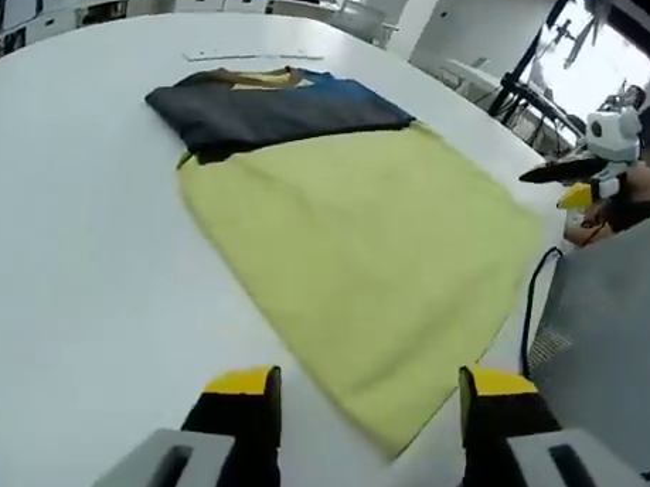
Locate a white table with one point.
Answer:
[27,279]

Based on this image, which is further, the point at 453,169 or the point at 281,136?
the point at 453,169

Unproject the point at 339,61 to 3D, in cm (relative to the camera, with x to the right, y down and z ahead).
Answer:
(1.8, -39.0, 55.6)

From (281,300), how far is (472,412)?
113mm

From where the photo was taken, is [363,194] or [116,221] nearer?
[116,221]

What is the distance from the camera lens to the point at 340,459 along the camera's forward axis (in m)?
0.11

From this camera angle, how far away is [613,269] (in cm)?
19.3

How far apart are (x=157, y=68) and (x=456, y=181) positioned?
1.463 ft

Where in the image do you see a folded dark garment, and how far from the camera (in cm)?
(274, 109), 29.6 cm

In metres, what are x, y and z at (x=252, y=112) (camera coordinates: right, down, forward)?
(-0.077, -0.133, 0.279)

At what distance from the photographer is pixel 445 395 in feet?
0.48

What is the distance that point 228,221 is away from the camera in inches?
7.37

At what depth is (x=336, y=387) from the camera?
5.39 inches

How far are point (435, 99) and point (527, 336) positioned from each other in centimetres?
55.8

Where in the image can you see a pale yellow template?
(353, 244)

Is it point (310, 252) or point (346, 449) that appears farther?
point (310, 252)

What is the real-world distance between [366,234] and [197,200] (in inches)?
4.83

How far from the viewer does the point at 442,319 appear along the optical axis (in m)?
0.18

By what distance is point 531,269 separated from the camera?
0.836ft

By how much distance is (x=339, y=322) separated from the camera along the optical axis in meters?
0.16
